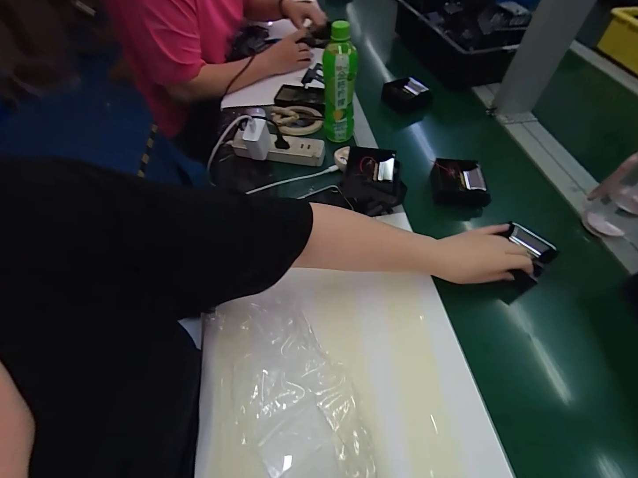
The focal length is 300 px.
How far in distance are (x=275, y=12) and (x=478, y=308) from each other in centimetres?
87.5

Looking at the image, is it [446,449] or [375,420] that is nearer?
[446,449]

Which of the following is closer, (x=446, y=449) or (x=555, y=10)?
(x=446, y=449)

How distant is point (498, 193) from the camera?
85.3 cm

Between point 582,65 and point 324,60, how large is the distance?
65.4 cm

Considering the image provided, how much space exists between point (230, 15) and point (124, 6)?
23.5 cm

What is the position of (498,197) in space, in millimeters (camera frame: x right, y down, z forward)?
(515, -118, 857)

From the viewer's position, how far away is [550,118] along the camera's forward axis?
815 mm

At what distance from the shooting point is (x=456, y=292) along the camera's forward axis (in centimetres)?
49.0

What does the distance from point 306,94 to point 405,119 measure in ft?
0.823

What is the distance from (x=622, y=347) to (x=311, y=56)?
849 mm

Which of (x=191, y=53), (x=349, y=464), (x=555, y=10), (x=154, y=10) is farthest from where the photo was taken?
(x=191, y=53)

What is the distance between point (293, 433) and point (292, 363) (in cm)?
7.6

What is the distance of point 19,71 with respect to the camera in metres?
1.529

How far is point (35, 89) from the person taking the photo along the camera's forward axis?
1554 millimetres

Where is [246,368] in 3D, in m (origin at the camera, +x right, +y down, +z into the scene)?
(-0.092, 0.165, 0.381)

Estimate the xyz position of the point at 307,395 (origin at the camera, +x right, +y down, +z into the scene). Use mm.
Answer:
(-14, 192, 366)

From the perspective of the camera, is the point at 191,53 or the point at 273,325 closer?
the point at 273,325

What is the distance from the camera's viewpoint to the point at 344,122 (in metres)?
0.587

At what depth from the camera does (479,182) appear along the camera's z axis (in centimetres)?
54.8

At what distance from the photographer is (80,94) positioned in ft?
5.366

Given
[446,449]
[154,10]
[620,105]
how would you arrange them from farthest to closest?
[620,105], [154,10], [446,449]

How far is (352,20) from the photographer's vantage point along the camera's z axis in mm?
1147
